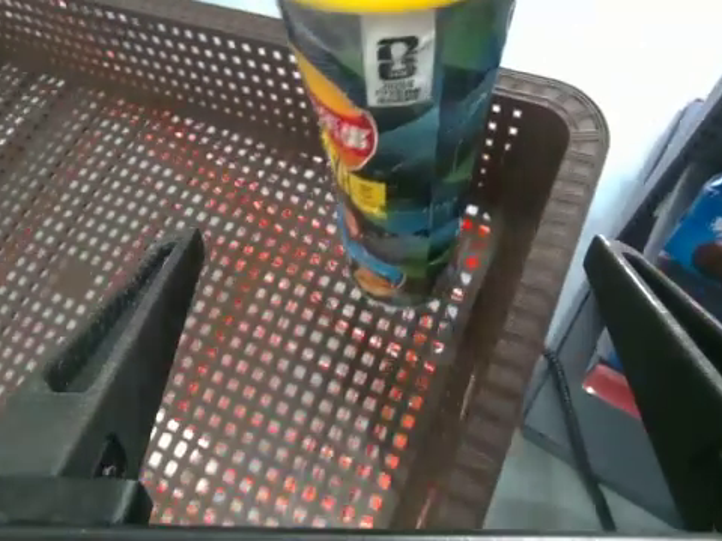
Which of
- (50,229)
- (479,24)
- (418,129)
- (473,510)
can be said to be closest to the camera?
(479,24)

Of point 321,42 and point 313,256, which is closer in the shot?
point 321,42

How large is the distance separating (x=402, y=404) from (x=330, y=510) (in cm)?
6.6

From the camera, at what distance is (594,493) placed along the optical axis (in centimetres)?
91.7

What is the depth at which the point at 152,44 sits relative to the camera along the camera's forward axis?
316 mm

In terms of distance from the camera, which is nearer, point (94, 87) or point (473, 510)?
point (473, 510)

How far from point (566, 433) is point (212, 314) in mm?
846

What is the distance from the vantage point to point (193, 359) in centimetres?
29.1

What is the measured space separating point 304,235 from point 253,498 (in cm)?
15.4

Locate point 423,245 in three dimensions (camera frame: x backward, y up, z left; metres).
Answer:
(-0.197, 0.010, -0.025)

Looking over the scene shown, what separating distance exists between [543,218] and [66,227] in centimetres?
30.7

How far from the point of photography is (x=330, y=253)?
11.99 inches

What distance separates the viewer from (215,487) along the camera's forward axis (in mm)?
261

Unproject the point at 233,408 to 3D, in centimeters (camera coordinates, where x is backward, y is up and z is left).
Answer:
(-27.6, -7.8, 7.2)

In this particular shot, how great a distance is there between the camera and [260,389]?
278mm

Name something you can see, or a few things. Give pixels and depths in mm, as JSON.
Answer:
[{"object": "green chip can", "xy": [400, 151], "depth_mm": 139}]

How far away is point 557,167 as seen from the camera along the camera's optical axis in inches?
9.39

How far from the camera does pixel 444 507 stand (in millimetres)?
182
